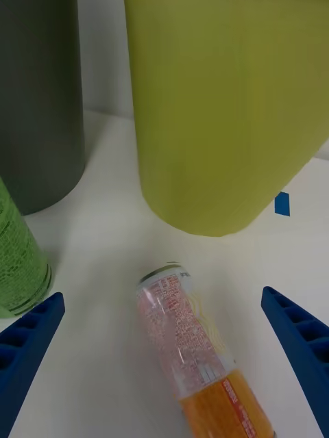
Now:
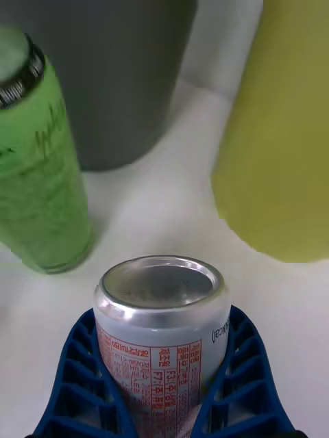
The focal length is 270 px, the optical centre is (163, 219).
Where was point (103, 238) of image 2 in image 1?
[59, 267]
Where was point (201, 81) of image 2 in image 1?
[106, 109]
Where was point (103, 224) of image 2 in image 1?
[55, 256]
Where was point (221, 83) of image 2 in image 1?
[124, 107]
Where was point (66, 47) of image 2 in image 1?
out of view
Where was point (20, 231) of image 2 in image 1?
out of view
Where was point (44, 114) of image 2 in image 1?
out of view
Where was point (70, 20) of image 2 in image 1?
out of view
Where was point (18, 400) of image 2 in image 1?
out of view
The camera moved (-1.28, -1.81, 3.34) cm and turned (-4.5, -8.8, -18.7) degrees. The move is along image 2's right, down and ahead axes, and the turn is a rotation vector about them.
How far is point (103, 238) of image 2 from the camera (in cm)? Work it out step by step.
In image 1: (59, 267)
Lens distortion: small
With the camera's turn undone = (59, 267) rotated by (4.5, 8.8, 18.7) degrees = (98, 217)
Disparity in y = 217 - 238 = -21 px
Pixels from centre = 217 - 219 = -2 px
Depth = (focal length × move down - pixels from centre × move ahead) / disparity = (270 × (-1.81) - (-2) × 3.34) / (-21) = (-488.7 - (-6.68)) / (-21) = -482.02 / (-21) = 23.0 cm
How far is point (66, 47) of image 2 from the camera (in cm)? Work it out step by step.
In image 1: out of view, so can't triangulate
Estimated depth ≈ 15.1 cm
